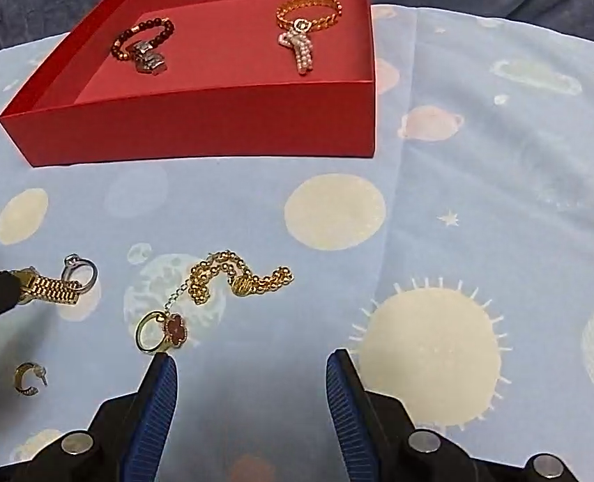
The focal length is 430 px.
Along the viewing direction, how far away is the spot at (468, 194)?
~21 cm
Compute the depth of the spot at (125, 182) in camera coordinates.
~24 cm
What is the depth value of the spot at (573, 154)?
~21 cm
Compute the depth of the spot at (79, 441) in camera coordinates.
~7 cm
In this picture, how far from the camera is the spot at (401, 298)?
~18 cm
